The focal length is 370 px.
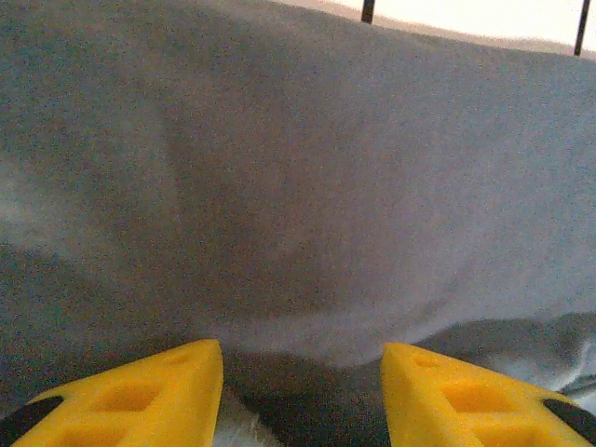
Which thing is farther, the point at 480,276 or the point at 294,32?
the point at 480,276

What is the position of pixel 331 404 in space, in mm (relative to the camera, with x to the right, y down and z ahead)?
(11, 58, 118)

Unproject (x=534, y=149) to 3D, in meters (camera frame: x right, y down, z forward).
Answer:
(0.094, -0.030, 0.144)

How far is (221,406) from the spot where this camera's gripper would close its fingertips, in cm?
2.8

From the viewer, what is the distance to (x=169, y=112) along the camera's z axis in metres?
0.095

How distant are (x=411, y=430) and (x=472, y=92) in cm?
11.3

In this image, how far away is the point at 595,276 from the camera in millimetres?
164

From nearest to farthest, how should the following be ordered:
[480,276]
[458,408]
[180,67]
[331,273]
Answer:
[458,408], [180,67], [331,273], [480,276]

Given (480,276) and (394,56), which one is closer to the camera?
(394,56)

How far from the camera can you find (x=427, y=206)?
0.418 feet

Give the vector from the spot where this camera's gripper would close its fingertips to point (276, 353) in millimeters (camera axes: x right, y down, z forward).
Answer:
(-8, 5, 18)

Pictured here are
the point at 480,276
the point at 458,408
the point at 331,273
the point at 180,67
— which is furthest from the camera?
the point at 480,276

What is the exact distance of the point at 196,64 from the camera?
96mm

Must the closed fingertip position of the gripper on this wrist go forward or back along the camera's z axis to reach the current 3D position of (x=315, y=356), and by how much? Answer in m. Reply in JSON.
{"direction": "forward", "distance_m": 0.023}

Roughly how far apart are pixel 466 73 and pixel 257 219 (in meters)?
0.090

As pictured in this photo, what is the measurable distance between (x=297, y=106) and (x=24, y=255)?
8.0 centimetres

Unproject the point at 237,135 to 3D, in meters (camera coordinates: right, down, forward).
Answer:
(-0.016, -0.025, 0.102)

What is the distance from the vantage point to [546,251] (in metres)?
0.151

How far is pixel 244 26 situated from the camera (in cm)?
10.0

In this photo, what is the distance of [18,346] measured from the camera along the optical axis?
8.7cm

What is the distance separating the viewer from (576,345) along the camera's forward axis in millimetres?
150

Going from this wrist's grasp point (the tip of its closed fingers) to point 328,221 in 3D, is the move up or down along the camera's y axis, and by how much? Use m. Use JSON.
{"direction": "up", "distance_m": 0.036}

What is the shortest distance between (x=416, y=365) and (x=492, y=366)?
0.259 feet

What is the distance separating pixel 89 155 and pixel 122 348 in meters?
0.050

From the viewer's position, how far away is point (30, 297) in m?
0.087

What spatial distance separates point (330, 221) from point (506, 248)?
0.078 meters

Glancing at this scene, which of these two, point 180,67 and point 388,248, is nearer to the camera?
point 180,67
